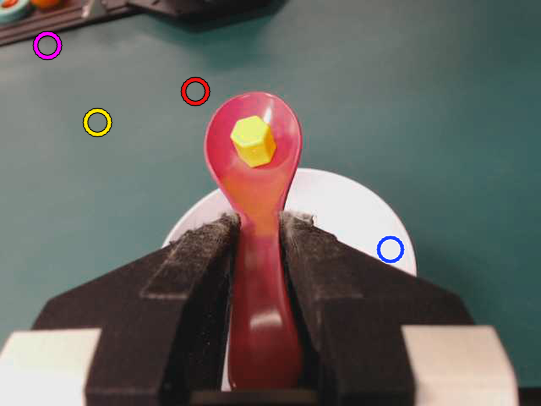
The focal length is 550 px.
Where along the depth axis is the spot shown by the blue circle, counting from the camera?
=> 12.8 inches
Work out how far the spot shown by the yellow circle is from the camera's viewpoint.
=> 21.2 inches
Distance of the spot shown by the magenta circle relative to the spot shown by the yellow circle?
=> 7.1 inches
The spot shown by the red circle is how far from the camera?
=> 21.4 inches
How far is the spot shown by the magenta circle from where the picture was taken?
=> 25.5 inches
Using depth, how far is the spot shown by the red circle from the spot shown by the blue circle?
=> 11.7 inches
